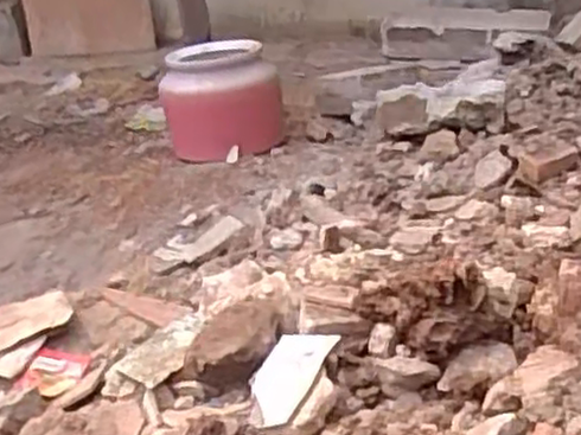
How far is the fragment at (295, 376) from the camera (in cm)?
107.9
